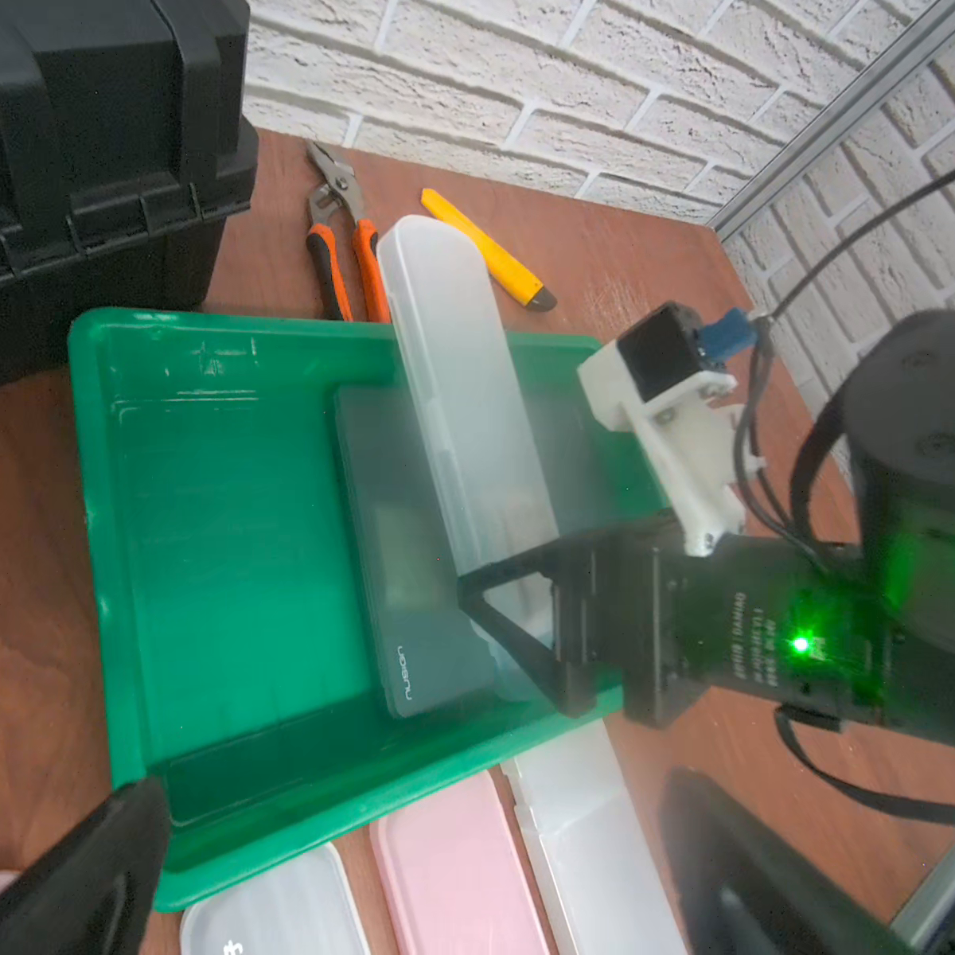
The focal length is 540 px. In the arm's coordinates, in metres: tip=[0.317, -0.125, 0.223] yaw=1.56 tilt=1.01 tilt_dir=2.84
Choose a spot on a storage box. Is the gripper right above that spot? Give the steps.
Storage box: pixel (230, 537)
Where the gripper would land: (244, 788)
Offset right in the picture ≈ -0.025 m
Offset up in the picture ≈ 0.119 m
Picture right, in the arm's axes = (cos(yaw), sin(yaw)) = (cos(1.56), sin(1.56)) = (0.011, 1.000)
Picture up, in the arm's axes = (-sin(yaw), cos(yaw)) = (-1.000, 0.011)
Move = offset right × picture right + offset up × picture up = -0.025 × (0.011, 1.000) + 0.119 × (-1.000, 0.011) = (-0.119, -0.024) m
Target = tip + move = (0.317, -0.125) + (-0.119, -0.024) = (0.198, -0.149) m
Distance to move = √((-0.119)² + (-0.024)²) = 0.121 m
Lined up (within 0.02 m)? 0.121 ≥ 0.02, so no
